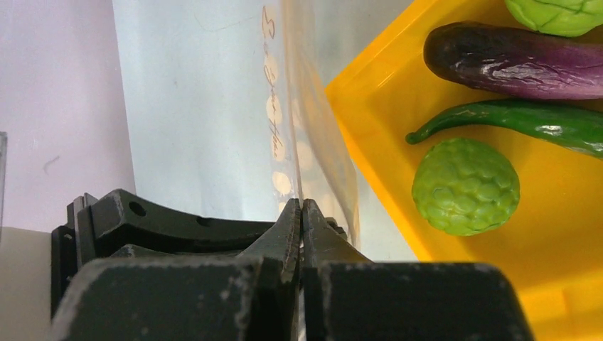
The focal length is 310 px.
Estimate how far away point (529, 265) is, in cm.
24.6
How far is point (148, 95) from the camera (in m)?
0.53
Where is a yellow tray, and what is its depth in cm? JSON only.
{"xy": [386, 94], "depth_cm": 28.7}
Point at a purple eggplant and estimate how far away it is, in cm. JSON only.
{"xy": [508, 60], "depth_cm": 19.8}
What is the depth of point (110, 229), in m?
0.11
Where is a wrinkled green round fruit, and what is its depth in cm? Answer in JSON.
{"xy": [466, 185], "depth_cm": 20.4}
